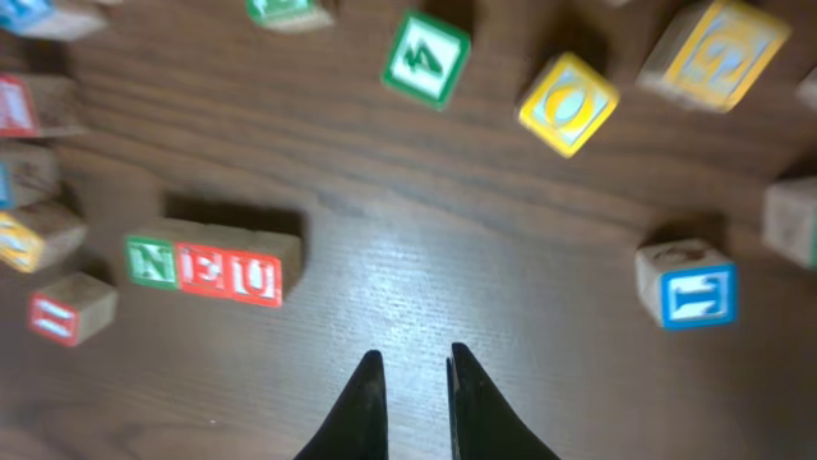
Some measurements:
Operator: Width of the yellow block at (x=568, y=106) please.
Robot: 0.03 m
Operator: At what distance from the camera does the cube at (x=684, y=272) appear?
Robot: 0.18 m
